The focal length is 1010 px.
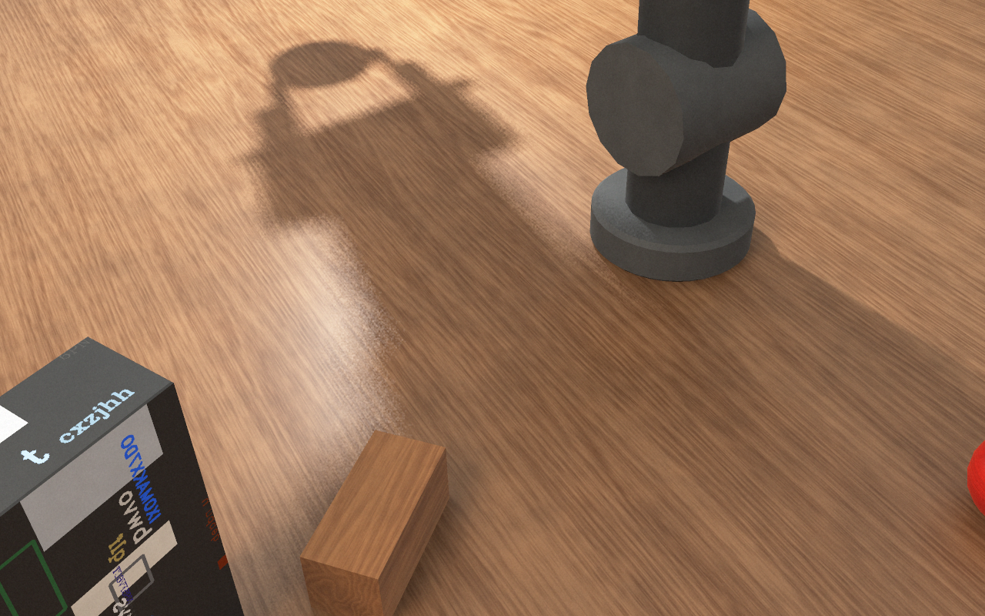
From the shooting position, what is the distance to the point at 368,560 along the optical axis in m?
0.54

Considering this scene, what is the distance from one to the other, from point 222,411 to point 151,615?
23.3 cm

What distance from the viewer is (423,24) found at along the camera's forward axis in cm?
117.8

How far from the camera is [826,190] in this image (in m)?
0.89

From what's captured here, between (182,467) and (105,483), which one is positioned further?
(182,467)

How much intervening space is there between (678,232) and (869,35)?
1.652 feet

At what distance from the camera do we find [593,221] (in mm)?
818

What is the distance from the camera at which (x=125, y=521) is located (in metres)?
0.44

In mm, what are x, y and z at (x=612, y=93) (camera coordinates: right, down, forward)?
(87, -157, 742)

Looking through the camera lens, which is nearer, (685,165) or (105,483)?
(105,483)

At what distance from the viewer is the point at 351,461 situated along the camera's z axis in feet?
2.15

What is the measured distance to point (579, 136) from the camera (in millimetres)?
971

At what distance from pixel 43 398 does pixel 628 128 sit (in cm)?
46.1

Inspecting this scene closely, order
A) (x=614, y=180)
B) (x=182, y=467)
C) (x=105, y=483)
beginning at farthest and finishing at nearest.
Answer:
(x=614, y=180) → (x=182, y=467) → (x=105, y=483)

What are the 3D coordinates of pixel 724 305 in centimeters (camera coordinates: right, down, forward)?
(17.6, -0.2, 77.1)

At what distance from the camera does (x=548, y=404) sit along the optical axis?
0.69 meters

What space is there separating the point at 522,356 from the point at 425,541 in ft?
0.58

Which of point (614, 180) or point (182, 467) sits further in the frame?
point (614, 180)

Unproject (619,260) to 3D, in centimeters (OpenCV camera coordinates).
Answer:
(10.0, -3.7, 80.0)

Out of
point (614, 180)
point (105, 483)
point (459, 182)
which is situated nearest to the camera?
point (105, 483)

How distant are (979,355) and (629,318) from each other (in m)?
0.25

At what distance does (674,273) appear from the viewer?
2.574ft

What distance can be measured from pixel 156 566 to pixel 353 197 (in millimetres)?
484
